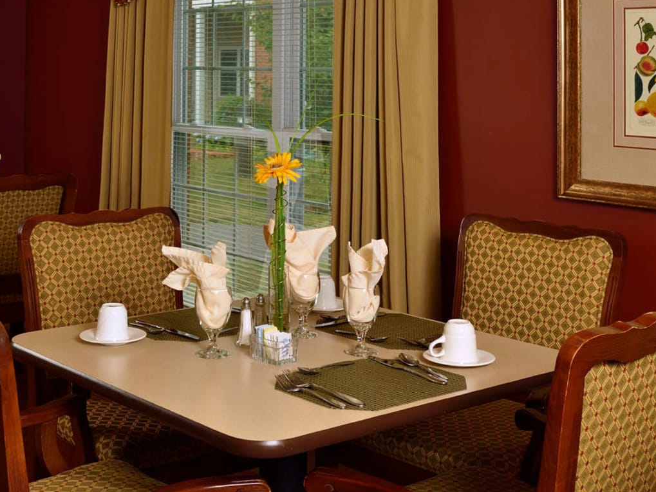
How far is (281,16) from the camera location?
4.59 m

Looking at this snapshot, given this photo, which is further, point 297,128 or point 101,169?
point 101,169

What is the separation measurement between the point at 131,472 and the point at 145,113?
2.76 m

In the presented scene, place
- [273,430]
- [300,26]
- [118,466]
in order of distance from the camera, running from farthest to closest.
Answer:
[300,26] → [118,466] → [273,430]

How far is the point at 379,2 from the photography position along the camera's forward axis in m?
3.86

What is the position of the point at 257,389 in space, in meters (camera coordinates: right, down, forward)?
(-0.15, 0.31, 2.43)

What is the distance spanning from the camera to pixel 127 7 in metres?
5.15

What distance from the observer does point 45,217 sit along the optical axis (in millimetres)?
3262

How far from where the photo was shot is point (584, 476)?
2.04 m

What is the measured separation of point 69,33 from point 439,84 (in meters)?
2.73

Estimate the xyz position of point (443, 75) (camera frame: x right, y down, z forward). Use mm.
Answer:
(387, -573, 3831)

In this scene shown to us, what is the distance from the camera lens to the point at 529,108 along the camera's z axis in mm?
3601

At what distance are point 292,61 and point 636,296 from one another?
5.88 feet

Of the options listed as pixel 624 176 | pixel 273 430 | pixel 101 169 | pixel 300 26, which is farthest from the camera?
pixel 101 169

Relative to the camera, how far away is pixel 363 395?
7.83ft

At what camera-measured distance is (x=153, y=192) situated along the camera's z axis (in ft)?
16.7

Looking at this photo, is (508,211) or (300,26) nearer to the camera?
(508,211)

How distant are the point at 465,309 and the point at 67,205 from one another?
187 centimetres

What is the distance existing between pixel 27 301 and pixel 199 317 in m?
0.78

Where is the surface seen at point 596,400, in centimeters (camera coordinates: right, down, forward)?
(46, 27, 200)

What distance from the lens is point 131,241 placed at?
11.4 ft

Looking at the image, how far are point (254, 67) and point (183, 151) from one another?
0.71 metres

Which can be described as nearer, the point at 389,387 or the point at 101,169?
the point at 389,387
